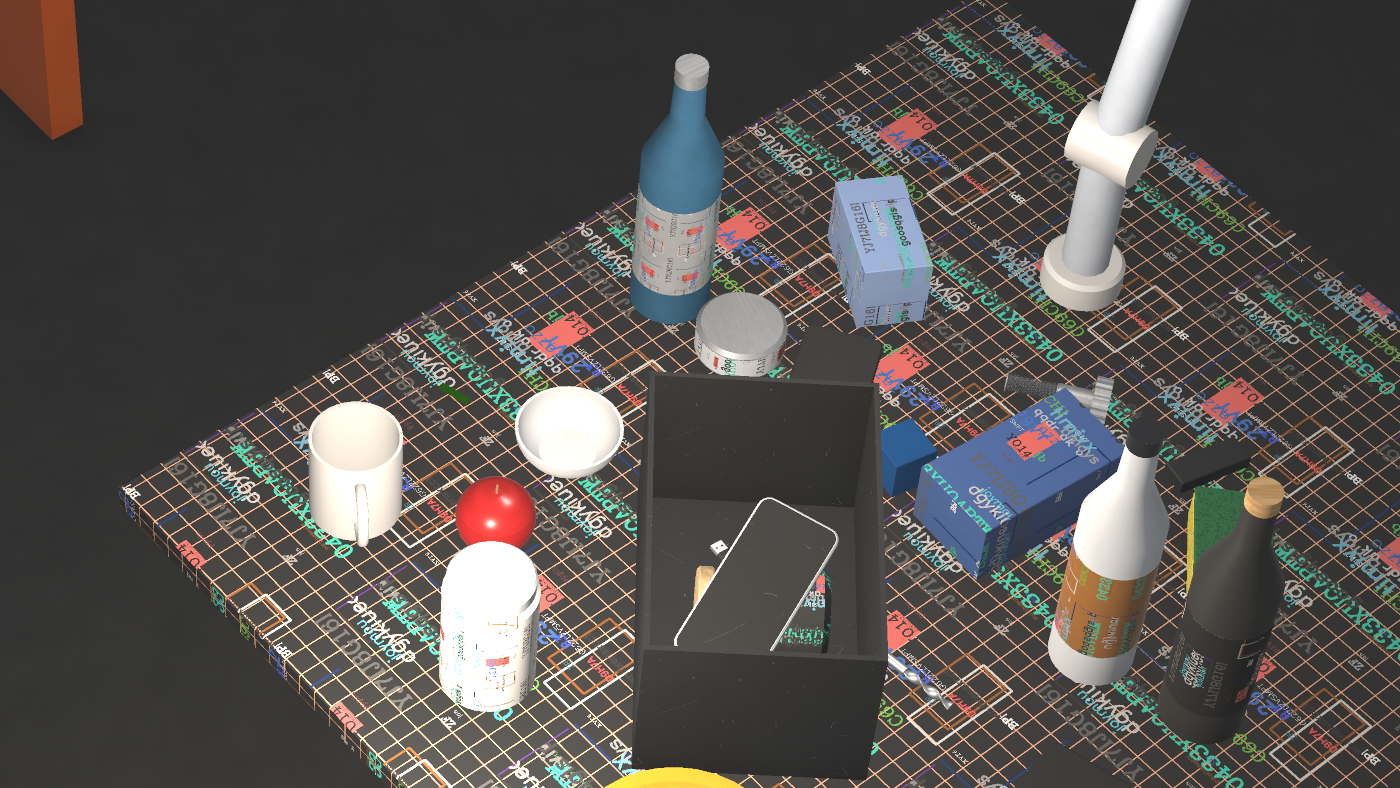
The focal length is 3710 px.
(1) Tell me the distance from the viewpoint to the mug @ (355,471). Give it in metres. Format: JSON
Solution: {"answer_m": 3.22}
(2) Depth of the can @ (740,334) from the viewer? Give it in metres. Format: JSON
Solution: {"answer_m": 3.43}
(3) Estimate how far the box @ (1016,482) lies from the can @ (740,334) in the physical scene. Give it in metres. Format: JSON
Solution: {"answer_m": 0.31}
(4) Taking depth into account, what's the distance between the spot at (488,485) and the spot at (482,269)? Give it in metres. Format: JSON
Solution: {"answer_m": 1.12}
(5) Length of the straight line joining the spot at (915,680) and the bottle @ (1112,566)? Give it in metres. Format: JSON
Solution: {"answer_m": 0.22}
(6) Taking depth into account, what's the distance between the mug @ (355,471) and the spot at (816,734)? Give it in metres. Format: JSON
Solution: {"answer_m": 0.46}
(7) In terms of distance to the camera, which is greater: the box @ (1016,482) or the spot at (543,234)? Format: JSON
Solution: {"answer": "spot at (543,234)"}
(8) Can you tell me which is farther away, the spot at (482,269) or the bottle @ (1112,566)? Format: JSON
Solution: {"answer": "spot at (482,269)"}
